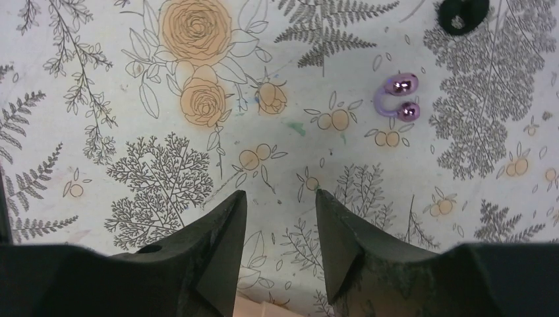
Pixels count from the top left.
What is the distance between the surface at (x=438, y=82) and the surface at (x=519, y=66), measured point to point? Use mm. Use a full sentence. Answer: The straight-line distance between the surface at (x=438, y=82) and the surface at (x=519, y=66) is 57 mm.
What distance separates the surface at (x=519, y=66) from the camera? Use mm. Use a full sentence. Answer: The camera is separated from the surface at (x=519, y=66) by 184 mm.
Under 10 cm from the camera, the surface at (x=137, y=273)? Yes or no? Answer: Yes
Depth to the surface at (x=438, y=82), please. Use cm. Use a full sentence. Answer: The z-distance from the camera to the surface at (x=438, y=82) is 18 cm.
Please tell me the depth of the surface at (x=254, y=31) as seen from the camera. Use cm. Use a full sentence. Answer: The estimated depth of the surface at (x=254, y=31) from the camera is 16 cm.
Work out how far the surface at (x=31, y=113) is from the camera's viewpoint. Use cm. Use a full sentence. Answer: The surface at (x=31, y=113) sits 16 cm from the camera.
